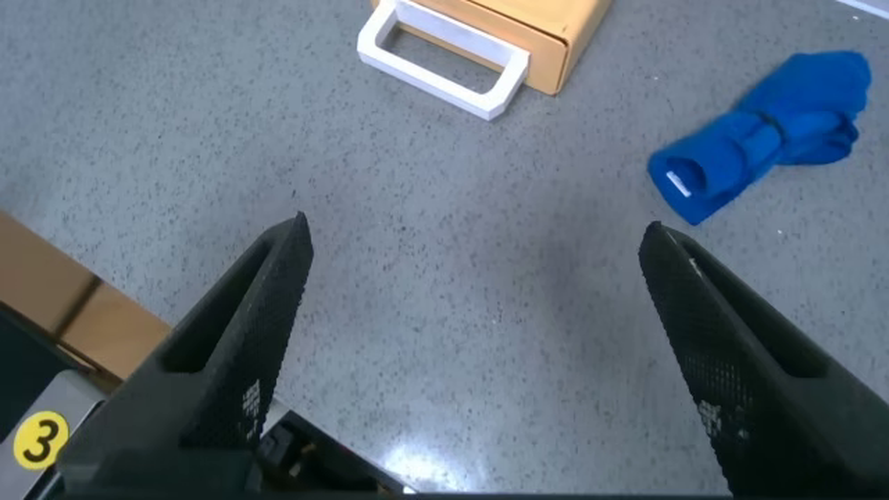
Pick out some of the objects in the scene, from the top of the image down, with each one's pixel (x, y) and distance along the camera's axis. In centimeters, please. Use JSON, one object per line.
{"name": "blue rolled cloth", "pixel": [804, 113], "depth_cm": 33.8}
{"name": "brown cardboard box", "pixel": [38, 279], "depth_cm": 45.2}
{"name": "brown cardboard box", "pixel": [111, 329], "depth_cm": 43.1}

